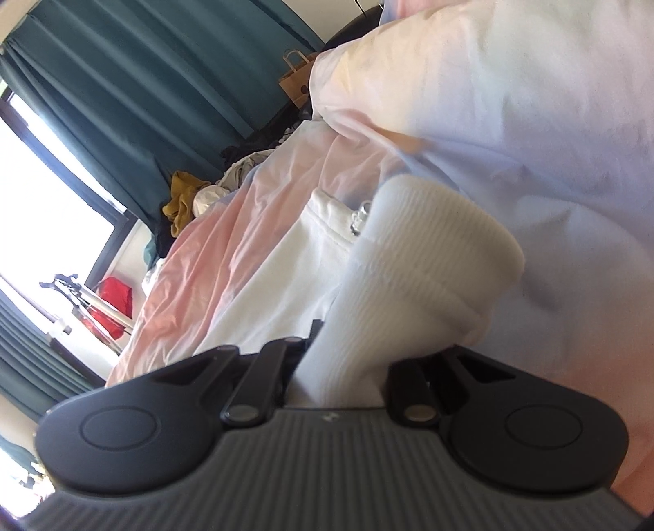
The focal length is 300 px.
The estimated distance from the sweatpants @ <413, 278> to the pink sheet @ <213, 253> is 45 cm.
distance from the point at <294, 35> to the point at <274, 103> is roughly 52 cm
The sweatpants @ <413, 278> have a depth from the camera of 7 cm.
The photo places the pink sheet @ <213, 253> at a depth of 46 cm.
